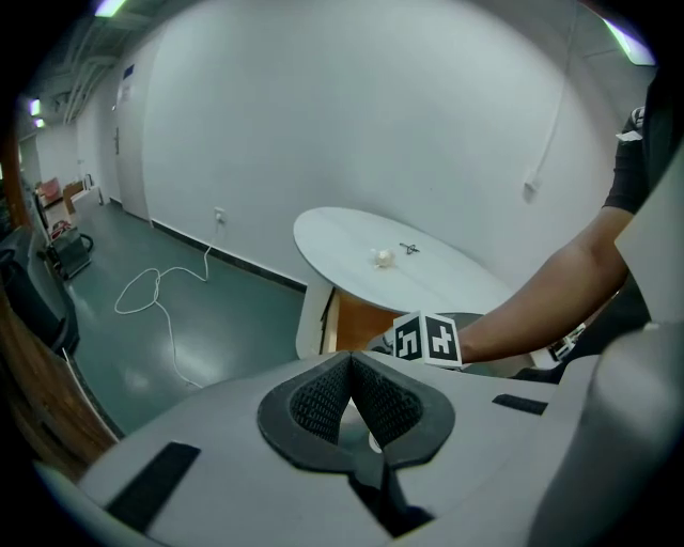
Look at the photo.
Guess how far the clip at (408,249) is from the lens. Use inches. Tell me briefly.
Somewhere near 21.2 inches.
What's the depth of point (424,346) in this frame? Use inches. Tell me briefly.
6.4 inches or so.
From the camera's point of view, which is nearer: point (201,250) or point (331,306)? Tell me briefly.
Point (331,306) is nearer.
So how far away from us is point (248,319) in this picture? Use inches. Tell me briefly.
Around 37.7 inches.
Which is farther out, point (487,192) or point (425,278)? Tell me briefly.
Point (487,192) is farther.
Estimate how far the clip at (408,249) lies from point (487,192) in the physical scene. Use inches. Tell me briefly.
approx 24.9 inches
is the camera less than 20 inches away from point (255,141)
No.
